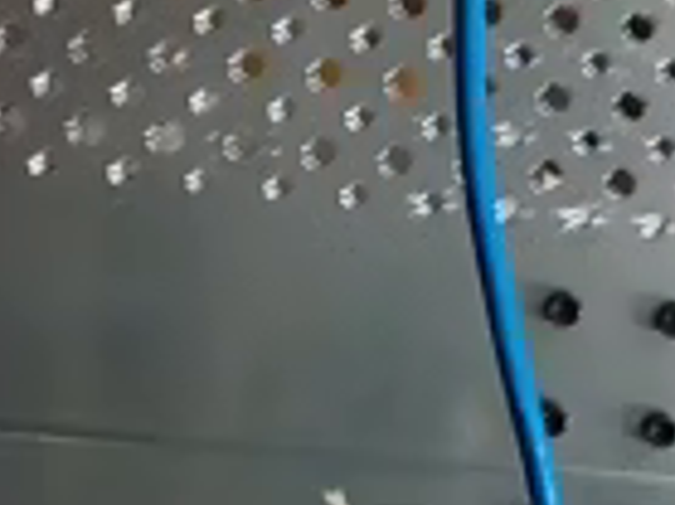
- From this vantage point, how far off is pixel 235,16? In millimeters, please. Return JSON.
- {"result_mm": 393}
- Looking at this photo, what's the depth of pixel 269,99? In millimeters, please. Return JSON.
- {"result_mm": 394}
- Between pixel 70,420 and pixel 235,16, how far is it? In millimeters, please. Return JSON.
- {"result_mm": 115}
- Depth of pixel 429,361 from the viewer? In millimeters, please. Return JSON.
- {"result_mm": 394}
